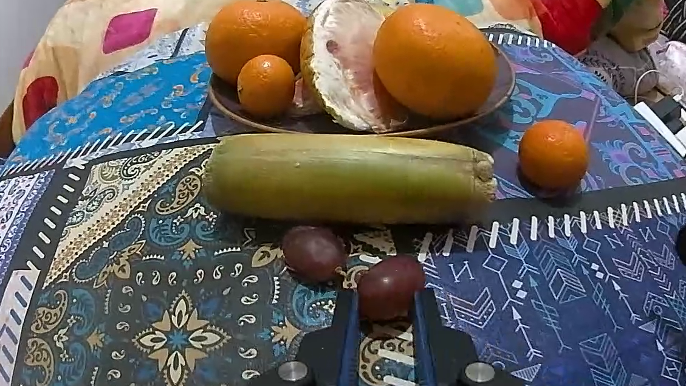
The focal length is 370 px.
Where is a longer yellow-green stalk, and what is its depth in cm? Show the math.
Pixel: (372, 180)
Endpoints: (348, 222), (351, 135)
Apparent span = sqrt((351 - 348)^2 + (222 - 135)^2) = 87 px
Real span ≈ 3.3 cm
Depth = focal length * real span / apparent span = 370 * 3.3 / 87 = 14.0 cm
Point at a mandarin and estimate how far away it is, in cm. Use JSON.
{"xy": [554, 152], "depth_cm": 16.1}
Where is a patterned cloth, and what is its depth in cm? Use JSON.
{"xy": [95, 287], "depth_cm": 12.6}
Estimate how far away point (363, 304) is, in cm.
12.0
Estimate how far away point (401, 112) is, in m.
0.18
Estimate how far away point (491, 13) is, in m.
0.52
